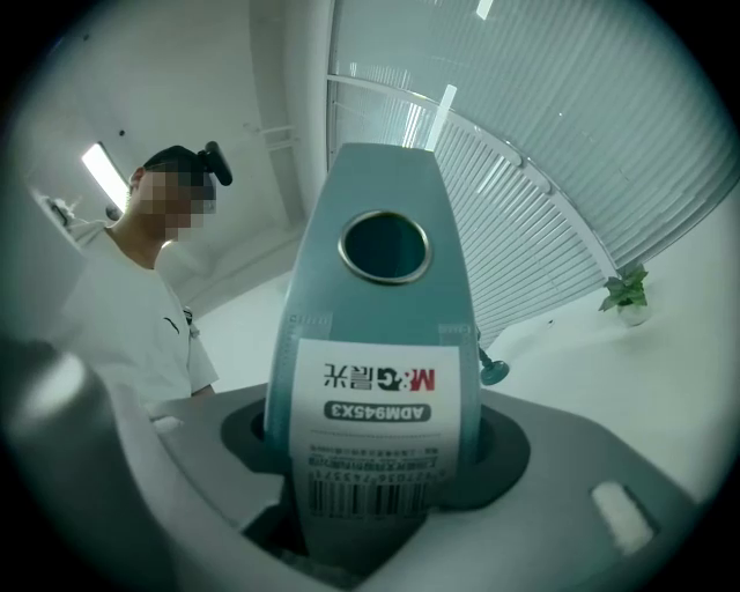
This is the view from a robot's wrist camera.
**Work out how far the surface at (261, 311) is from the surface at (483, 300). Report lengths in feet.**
7.8 feet

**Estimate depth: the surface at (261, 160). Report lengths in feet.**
4.9 feet

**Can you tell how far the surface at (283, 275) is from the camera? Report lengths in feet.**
7.7 feet

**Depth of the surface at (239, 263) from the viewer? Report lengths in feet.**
7.7 feet

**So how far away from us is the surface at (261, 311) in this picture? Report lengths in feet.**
6.8 feet

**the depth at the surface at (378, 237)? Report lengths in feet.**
0.3 feet

